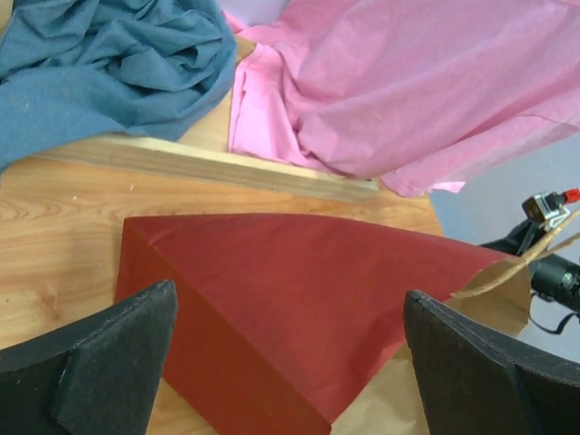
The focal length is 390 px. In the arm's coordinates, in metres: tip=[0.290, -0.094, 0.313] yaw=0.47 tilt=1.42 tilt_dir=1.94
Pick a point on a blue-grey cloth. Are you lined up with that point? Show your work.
Blue-grey cloth: pixel (82, 69)
Where the gripper would land if lowered vertically: (102, 387)
Gap right in the picture ~ -0.112 m
Gap up in the picture ~ 0.292 m
Picture right, in the arm's axes = (cos(yaw), sin(yaw)) = (cos(0.47), sin(0.47)) = (0.892, 0.453)
Picture up, in the arm's axes = (-sin(yaw), cos(yaw)) = (-0.453, 0.892)
Move = gap right * picture right + gap up * picture up = -0.112 * (0.892, 0.453) + 0.292 * (-0.453, 0.892) = (-0.232, 0.210) m
Target = tip + move = (0.290, -0.094) + (-0.232, 0.210) = (0.058, 0.116) m
Distance to move = sqrt((-0.232)**2 + 0.210**2) = 0.313 m
Lined up (within 0.02 m)? 0.313 >= 0.02, so no
